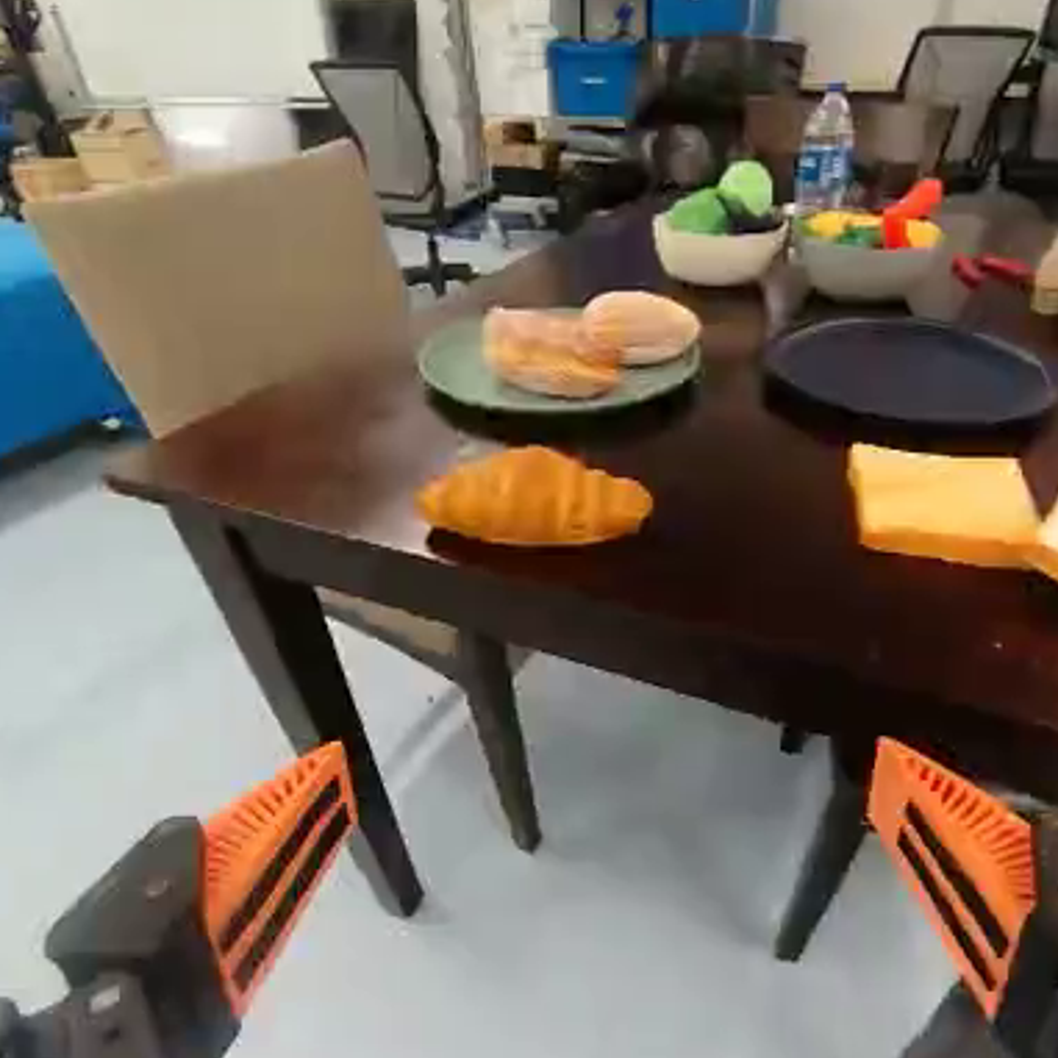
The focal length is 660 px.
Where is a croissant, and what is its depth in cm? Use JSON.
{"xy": [534, 495], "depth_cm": 38.4}
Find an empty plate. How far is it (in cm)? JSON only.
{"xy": [914, 370], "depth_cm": 60.7}
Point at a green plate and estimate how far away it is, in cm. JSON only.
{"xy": [454, 370], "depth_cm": 58.2}
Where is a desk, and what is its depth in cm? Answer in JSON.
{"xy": [809, 603], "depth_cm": 36.5}
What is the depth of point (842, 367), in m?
0.609
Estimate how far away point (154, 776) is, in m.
1.138
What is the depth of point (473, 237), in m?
3.899
